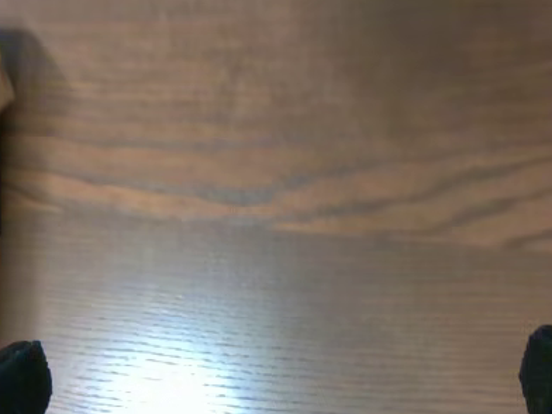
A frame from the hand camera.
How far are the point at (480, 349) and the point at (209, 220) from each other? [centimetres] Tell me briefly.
18.3 cm or so.
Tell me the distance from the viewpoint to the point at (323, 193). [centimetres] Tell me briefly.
Roughly 28.5 cm.
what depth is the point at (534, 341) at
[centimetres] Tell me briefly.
It's roughly 9.0 cm from the lens.
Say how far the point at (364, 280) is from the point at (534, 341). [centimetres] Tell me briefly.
Looks like 19.2 cm.
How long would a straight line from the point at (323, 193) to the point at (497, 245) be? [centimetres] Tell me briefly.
About 10.8 cm, straight-line.
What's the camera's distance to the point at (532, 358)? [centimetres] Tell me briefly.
Depth: 9.1 cm.
